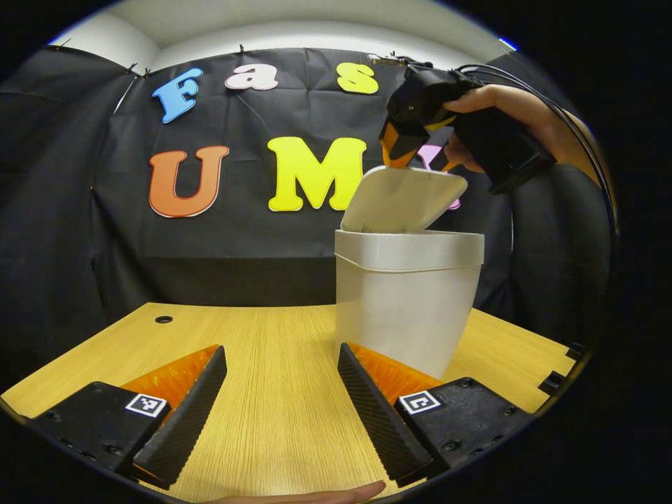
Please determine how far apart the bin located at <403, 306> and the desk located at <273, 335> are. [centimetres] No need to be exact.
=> 34 cm
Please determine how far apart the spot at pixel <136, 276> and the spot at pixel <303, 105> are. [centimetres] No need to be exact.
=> 93 cm
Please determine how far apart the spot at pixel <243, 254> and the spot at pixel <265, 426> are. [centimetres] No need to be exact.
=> 53 cm
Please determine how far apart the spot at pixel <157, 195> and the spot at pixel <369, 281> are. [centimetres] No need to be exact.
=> 73 cm
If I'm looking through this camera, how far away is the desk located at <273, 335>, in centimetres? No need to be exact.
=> 47 cm
